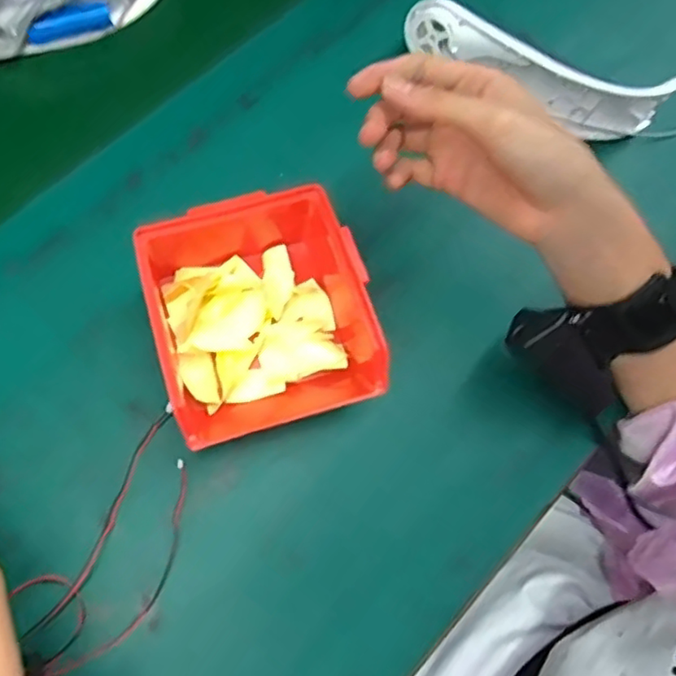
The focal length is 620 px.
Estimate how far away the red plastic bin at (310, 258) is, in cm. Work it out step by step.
Edges: (226, 198), (292, 423)
Real size ~ 14.6 cm
Apparent size = sqrt((292 - 226)**2 + (423 - 198)**2) = 234 px
Depth = focal length * real size / apparent size = 620 * 14.6 / 234 = 38.7 cm
